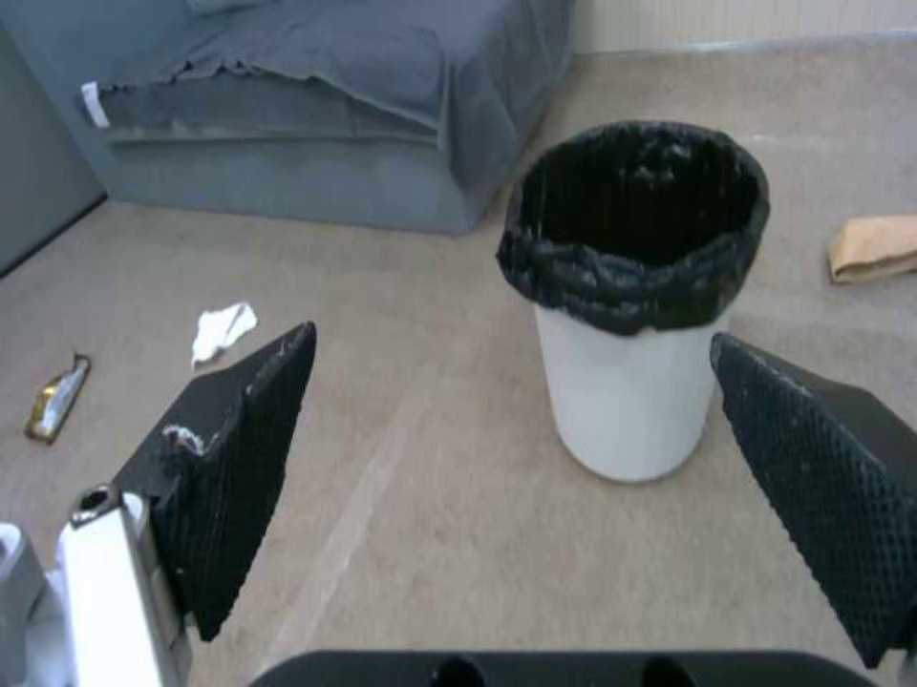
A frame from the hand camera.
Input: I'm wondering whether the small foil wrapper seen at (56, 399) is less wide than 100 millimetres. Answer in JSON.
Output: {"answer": true}
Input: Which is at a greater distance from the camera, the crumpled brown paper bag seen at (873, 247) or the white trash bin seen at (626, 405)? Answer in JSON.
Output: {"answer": "crumpled brown paper bag"}
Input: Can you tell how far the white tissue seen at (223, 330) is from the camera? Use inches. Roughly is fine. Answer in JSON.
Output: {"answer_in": 38}
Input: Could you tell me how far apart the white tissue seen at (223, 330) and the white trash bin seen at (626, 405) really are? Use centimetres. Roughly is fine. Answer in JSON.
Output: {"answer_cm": 82}
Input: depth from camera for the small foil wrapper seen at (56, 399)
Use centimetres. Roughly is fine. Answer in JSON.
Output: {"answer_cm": 94}
